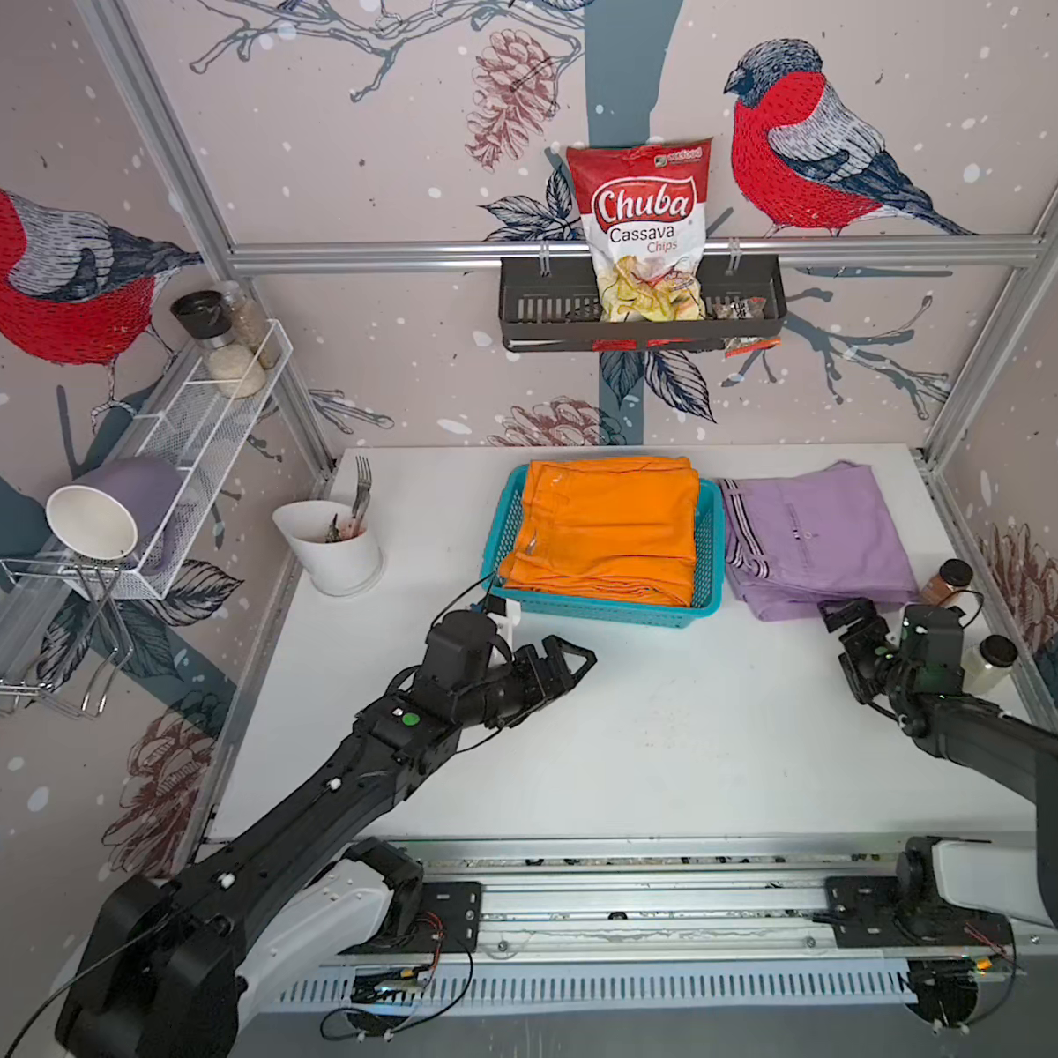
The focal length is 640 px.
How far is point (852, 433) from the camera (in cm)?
125.8
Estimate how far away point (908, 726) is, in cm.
68.7
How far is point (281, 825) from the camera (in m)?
0.482
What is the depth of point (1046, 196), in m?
0.911
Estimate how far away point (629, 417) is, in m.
1.235
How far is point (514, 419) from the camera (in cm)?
123.0
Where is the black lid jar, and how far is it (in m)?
(209, 326), 0.795 m
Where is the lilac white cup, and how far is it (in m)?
(110, 515), 0.619 m
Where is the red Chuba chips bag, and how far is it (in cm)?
(650, 254), 85.1 cm
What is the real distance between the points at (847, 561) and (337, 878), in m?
0.832
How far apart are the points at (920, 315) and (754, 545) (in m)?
0.483
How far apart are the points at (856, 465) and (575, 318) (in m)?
0.588
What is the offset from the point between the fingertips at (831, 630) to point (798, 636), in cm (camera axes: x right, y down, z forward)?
-2.7, 2.2, 7.0
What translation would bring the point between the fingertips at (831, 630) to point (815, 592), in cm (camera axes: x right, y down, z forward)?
0.9, -4.2, 9.8
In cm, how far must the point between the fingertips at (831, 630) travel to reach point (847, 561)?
16.1
